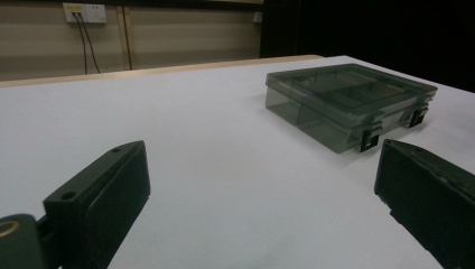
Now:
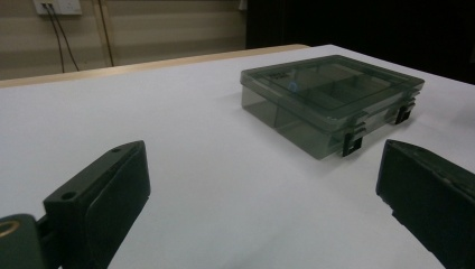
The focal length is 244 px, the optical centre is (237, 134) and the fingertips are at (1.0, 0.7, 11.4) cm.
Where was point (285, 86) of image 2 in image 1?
[308, 88]
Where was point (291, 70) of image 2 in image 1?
[312, 74]
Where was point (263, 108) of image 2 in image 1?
[286, 108]
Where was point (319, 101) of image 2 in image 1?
[340, 100]
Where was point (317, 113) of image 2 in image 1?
[338, 110]
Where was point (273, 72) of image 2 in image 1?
[296, 75]
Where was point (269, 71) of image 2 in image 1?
[292, 74]
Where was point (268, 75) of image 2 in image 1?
[292, 78]
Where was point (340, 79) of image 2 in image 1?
[356, 84]
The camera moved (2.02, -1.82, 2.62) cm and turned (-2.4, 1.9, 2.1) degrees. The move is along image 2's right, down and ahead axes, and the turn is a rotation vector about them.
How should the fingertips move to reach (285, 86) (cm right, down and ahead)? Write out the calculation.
Same point in image 1: (308, 88)
Lens distortion: small
With the camera's turn undone = (308, 88) rotated by (2.4, -1.9, -2.1) degrees = (298, 75)
Shift in x = 298 - 285 = 13 px
Pixels from centre = 298 - 237 = 61 px
Depth = (focal length * move right - pixels from centre * move ahead) / shift = (244 * 2.02 - 61 * 2.62) / 13 = (492.88 - 159.82) / 13 = 333.06 / 13 = 25.6 cm
Right of the camera = (x - centre x) * depth / focal length = (285 - 237) * 25.6 / 244 = 5.0 cm
Down from the camera = (y - centre y) * depth / focal length = (86 - 134) * 25.6 / 244 = -5.0 cm
From the fingertips = (right, down, depth) - fingertips = (5.0, -5.0, 25.6) - (1.0, 0.7, 11.4) = (4.0, -5.7, 14.2) cm
If I closed now, would that point be between the fingertips? no
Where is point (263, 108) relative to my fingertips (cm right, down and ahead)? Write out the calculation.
Same point in image 1: (286, 108)
Lens distortion: small
With the camera's turn undone = (286, 108) rotated by (2.4, -1.9, -2.1) degrees = (277, 96)
Shift in x = 277 - 263 = 14 px
Pixels from centre = 277 - 237 = 40 px
Depth = (focal length * move right - pixels from centre * move ahead) / shift = (244 * 2.02 - 40 * 2.62) / 14 = (492.88 - 104.8) / 14 = 388.08 / 14 = 27.7 cm
Right of the camera = (x - centre x) * depth / focal length = (263 - 237) * 27.7 / 244 = 3.0 cm
Down from the camera = (y - centre y) * depth / focal length = (108 - 134) * 27.7 / 244 = -3.0 cm
From the fingertips = (right, down, depth) - fingertips = (3.0, -3.0, 27.7) - (1.0, 0.7, 11.4) = (2.0, -3.7, 16.3) cm
If I closed now, would that point be between the fingertips? no
